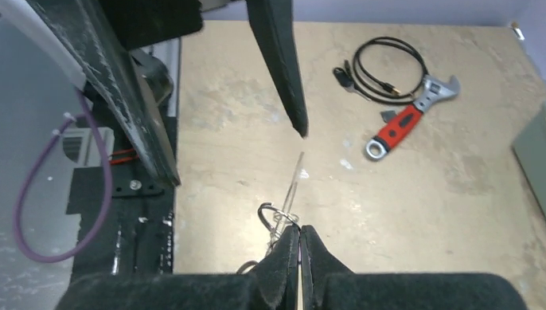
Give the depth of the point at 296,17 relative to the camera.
In this image, the depth of the point at 296,17 is roughly 27.7 inches.
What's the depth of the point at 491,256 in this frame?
The image puts the point at 491,256 at a depth of 18.2 inches.
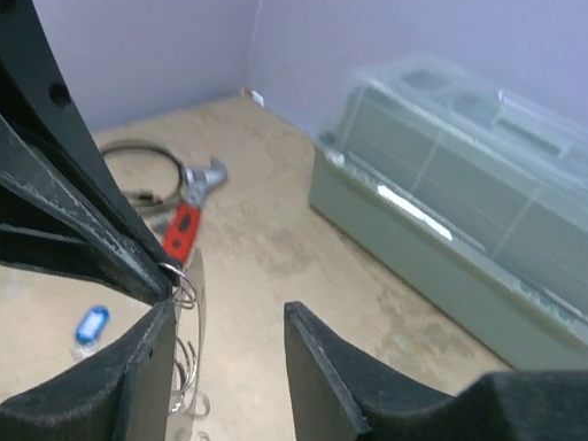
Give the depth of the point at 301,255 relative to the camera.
In this image, the depth of the point at 301,255 is roughly 25.8 inches.
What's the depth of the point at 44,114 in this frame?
The image puts the point at 44,114 at a depth of 6.1 inches.
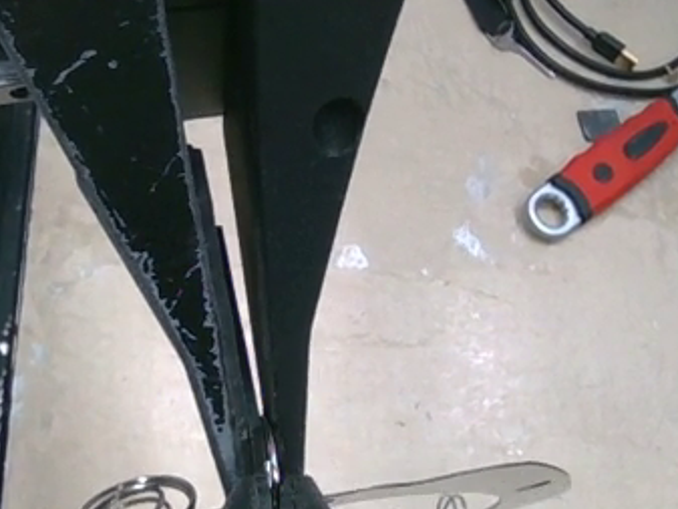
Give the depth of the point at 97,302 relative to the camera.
In this image, the depth of the point at 97,302 is roughly 18.1 inches.
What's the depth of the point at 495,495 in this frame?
The image puts the point at 495,495 at a depth of 17.7 inches.
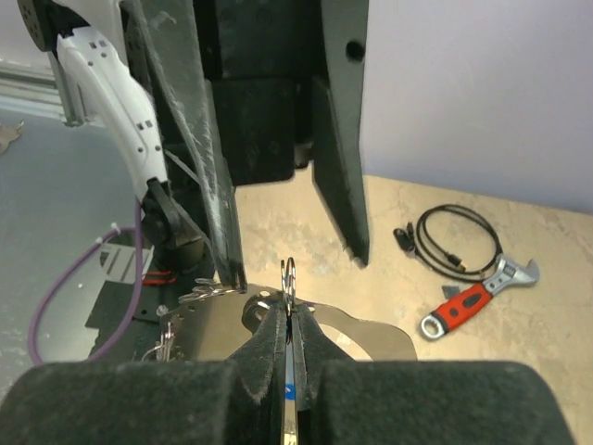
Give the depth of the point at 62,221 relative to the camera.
In this image, the depth of the point at 62,221 is roughly 22.0 inches.
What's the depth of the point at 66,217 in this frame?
The image puts the point at 66,217 at a depth of 22.2 inches.
